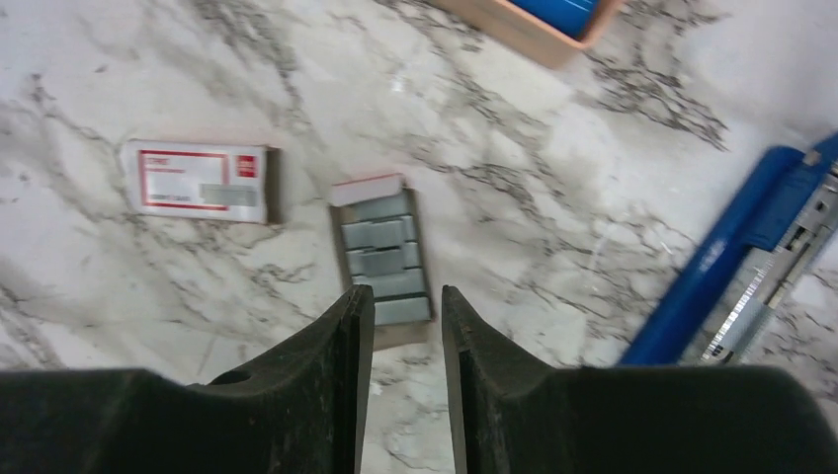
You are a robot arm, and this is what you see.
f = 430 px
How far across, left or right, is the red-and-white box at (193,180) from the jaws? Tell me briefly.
I'd say 10.4 cm left.
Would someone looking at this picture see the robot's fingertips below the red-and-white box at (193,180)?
Yes.
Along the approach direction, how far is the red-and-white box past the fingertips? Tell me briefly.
The red-and-white box is 7.2 cm ahead.
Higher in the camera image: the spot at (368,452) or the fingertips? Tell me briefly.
The fingertips are higher in the camera image.
